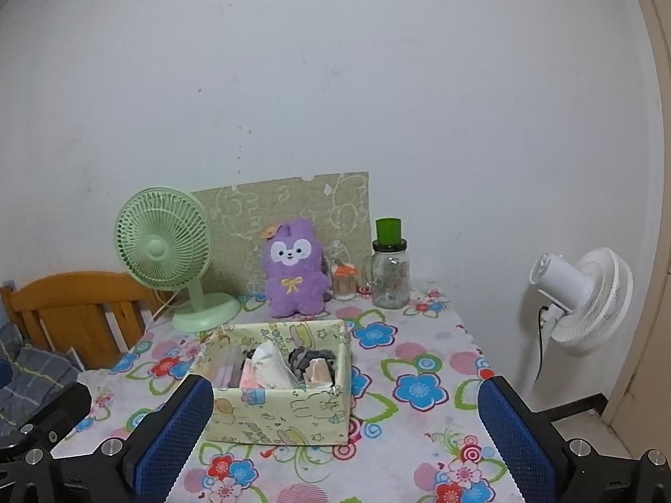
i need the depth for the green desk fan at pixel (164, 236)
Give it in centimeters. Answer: Close to 52.6 cm.
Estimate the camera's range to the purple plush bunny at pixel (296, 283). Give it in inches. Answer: Roughly 26.3 in from the viewpoint.
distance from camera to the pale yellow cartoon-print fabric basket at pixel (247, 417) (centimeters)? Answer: It's roughly 33.5 cm from the lens.
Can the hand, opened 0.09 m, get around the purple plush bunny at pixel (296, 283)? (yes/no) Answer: No.
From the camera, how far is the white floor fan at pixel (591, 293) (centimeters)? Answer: Depth: 60.5 cm.
